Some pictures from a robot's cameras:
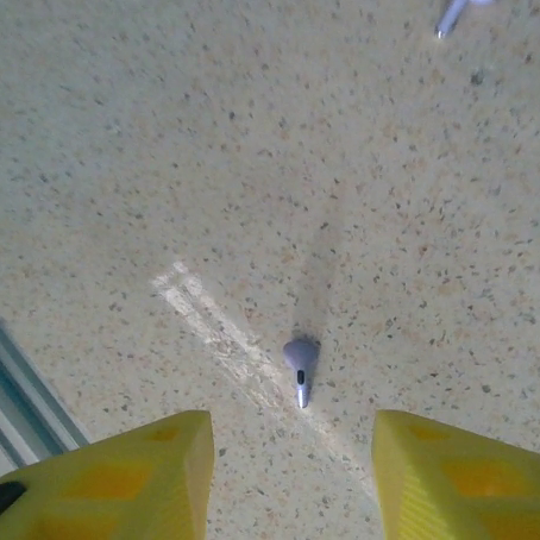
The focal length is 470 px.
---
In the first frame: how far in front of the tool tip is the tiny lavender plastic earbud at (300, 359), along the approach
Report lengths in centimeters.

10.8 cm

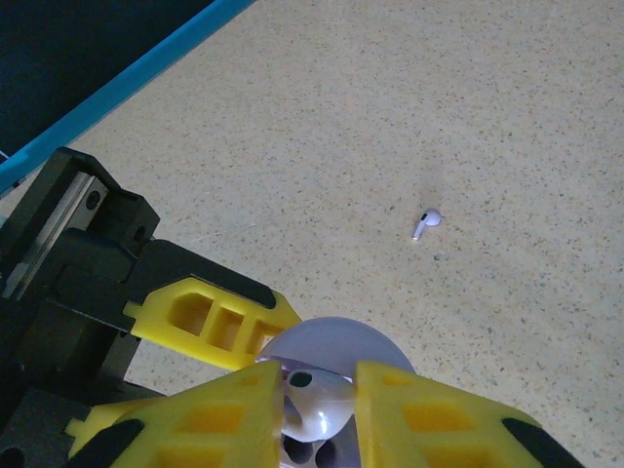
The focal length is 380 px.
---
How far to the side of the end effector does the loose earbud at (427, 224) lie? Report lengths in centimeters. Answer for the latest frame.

right 9.9 cm

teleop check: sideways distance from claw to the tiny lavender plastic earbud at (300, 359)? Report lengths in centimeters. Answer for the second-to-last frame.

right 0.5 cm

